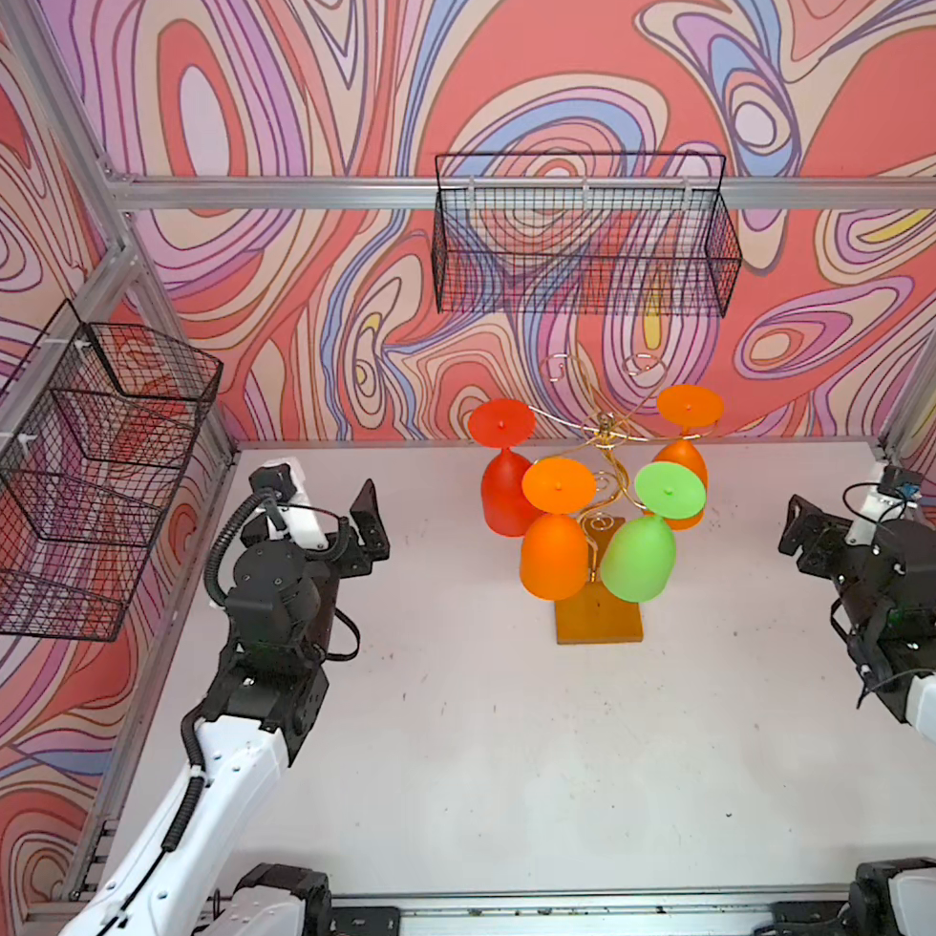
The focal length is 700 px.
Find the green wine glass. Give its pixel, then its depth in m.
(638, 554), 0.804 m
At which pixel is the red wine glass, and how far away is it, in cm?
(505, 422), 78.7 cm
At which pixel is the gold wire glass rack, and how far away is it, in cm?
(593, 617), 100.1 cm
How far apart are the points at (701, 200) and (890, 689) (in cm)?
64.4
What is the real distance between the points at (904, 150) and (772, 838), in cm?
89.1
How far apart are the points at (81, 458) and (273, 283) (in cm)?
38.1
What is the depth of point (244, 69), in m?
0.836
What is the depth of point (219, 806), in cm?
48.3
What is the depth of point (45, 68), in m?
0.791
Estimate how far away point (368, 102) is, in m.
0.870
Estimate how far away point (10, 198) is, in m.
0.764
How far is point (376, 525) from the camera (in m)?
0.698
